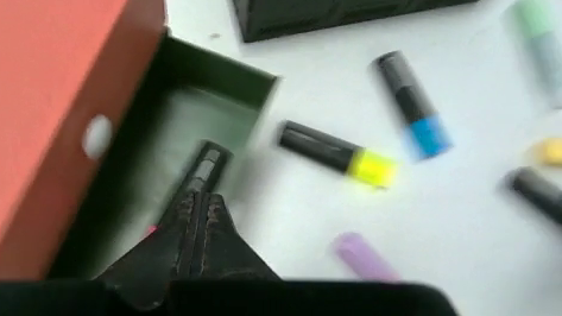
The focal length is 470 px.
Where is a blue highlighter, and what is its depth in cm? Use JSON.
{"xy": [425, 130], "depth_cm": 43.4}
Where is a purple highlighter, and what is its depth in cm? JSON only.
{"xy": [367, 265], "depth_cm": 40.5}
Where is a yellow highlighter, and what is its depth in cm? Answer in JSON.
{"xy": [553, 152], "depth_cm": 44.5}
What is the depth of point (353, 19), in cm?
45.8
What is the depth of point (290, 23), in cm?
44.2
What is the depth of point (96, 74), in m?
0.218
